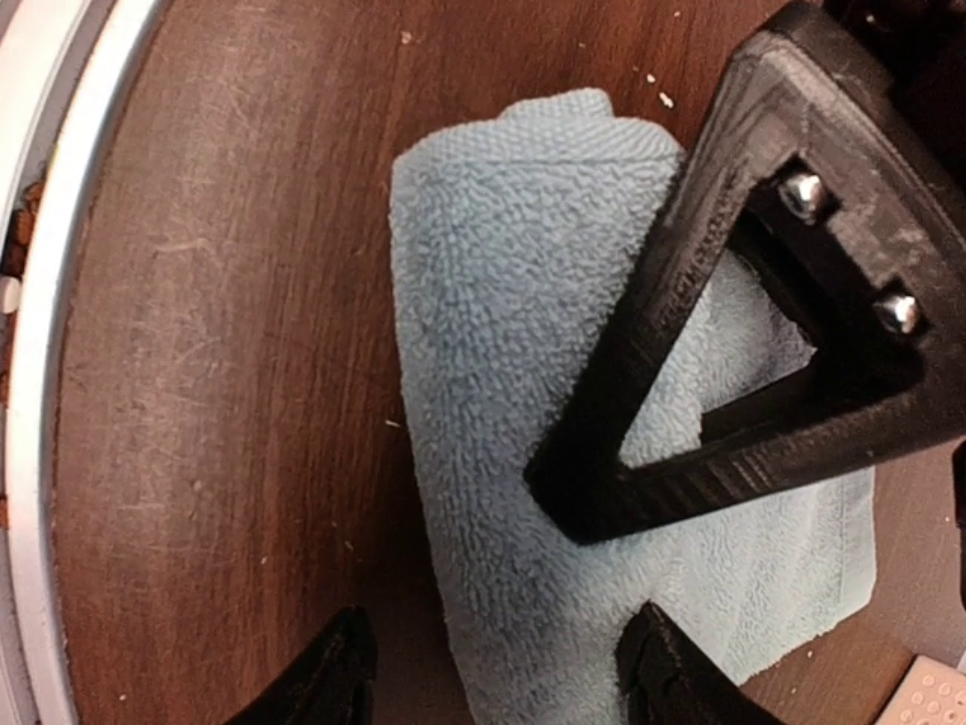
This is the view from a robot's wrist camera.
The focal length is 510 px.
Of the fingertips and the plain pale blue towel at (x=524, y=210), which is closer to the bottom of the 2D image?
The fingertips

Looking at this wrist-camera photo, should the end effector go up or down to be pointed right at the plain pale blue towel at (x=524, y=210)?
Up

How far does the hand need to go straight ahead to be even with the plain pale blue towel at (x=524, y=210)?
14 mm

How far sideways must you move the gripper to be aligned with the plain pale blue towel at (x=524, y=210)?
3 mm right

